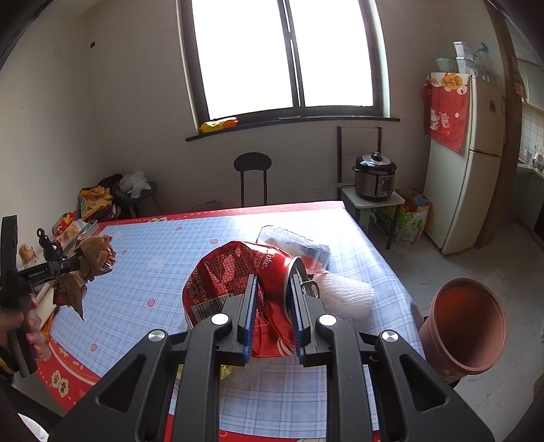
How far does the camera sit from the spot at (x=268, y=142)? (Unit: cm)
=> 133.6
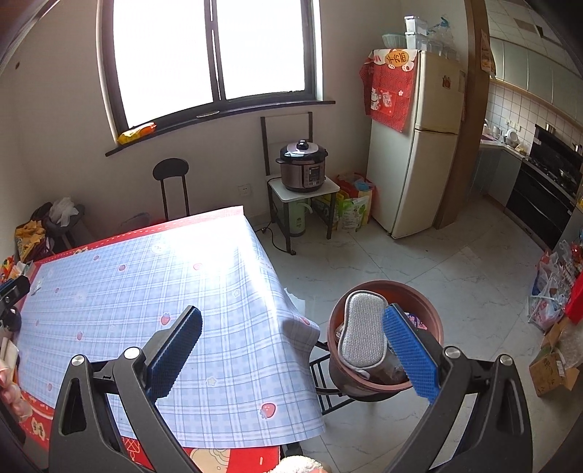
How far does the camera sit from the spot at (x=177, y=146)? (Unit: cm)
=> 118.7
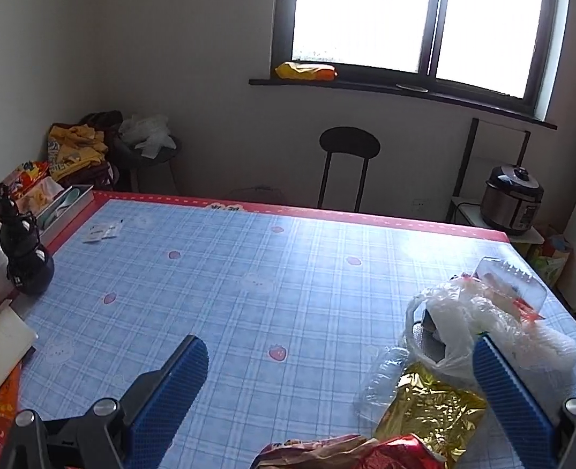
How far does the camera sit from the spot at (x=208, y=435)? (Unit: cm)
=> 33.7
